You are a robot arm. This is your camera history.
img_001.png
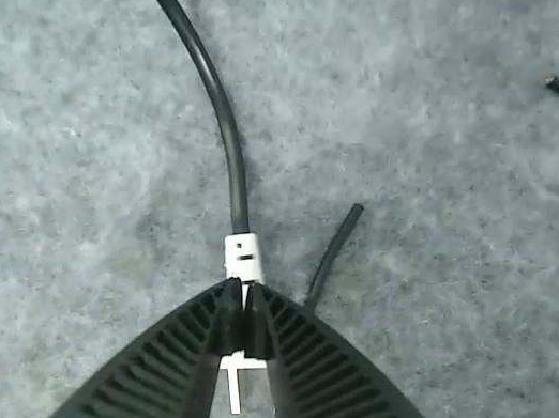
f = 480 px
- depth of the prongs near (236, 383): 6in.
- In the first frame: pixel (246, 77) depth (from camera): 6in.
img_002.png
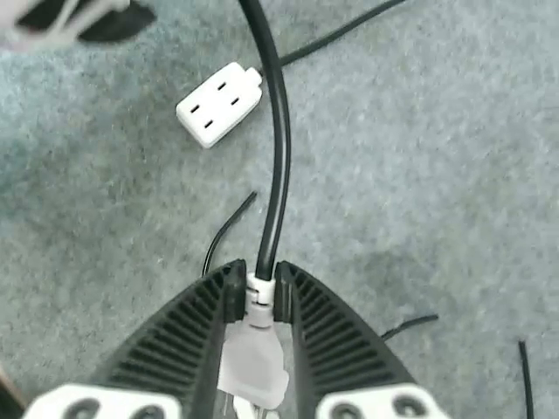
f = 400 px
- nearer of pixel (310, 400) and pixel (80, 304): Pixel (310, 400).
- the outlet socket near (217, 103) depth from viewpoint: 10in.
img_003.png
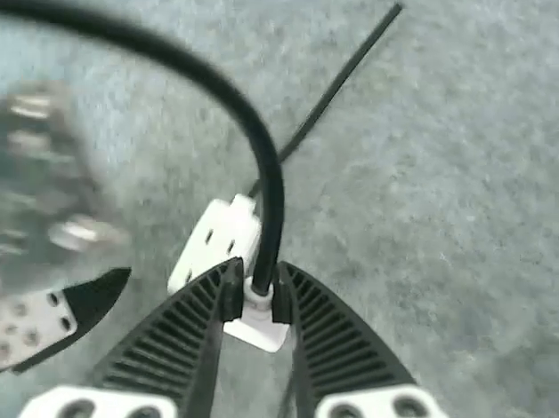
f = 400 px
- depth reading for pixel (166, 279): 9in.
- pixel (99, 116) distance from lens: 9in.
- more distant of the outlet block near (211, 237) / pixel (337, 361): The outlet block near (211, 237).
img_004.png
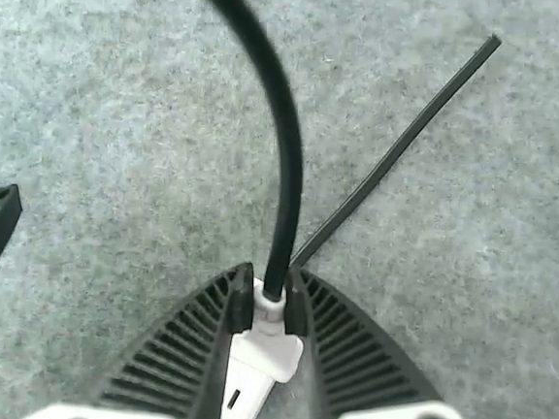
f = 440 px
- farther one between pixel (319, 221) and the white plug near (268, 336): Pixel (319, 221).
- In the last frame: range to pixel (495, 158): 7in.
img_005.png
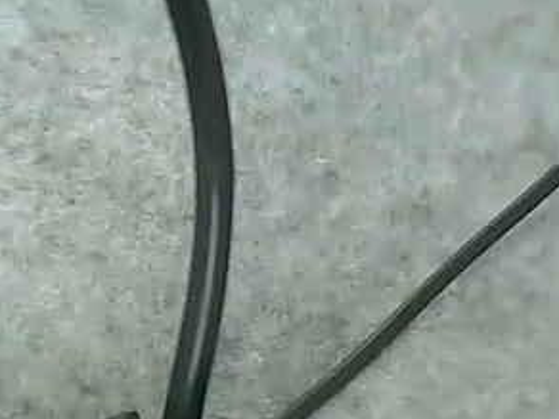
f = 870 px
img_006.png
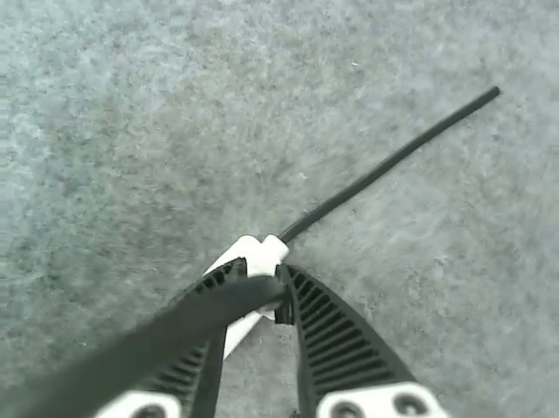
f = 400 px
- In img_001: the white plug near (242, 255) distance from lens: 6in.
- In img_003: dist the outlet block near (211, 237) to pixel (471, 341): 6in.
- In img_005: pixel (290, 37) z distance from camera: 12in.
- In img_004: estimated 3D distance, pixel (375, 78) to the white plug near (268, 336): 5in.
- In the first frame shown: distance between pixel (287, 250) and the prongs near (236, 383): 2in.
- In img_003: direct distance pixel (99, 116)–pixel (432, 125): 8in.
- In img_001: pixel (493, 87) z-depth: 6in.
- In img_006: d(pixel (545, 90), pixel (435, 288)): 5in.
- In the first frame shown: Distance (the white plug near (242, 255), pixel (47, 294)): 3in.
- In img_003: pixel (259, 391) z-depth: 8in.
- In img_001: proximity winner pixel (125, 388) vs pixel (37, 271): Pixel (125, 388).
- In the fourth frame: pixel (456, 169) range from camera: 7in.
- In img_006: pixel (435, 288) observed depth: 8in.
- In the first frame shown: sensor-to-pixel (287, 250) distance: 6in.
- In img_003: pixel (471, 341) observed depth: 8in.
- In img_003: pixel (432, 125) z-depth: 9in.
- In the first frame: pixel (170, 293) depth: 6in.
